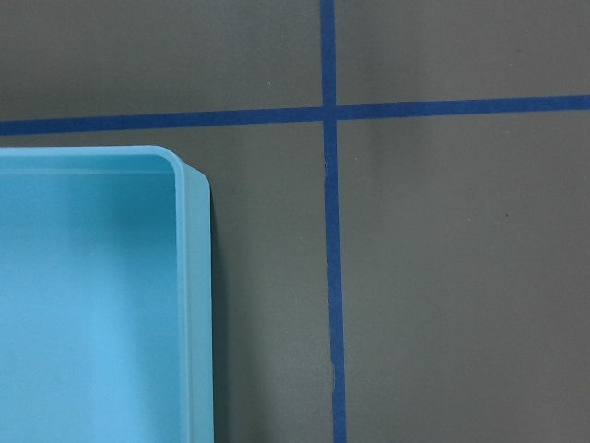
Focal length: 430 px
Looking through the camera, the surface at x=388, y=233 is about 315mm away.
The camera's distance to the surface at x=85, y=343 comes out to 320mm.
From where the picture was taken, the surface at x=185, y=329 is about 218mm away.
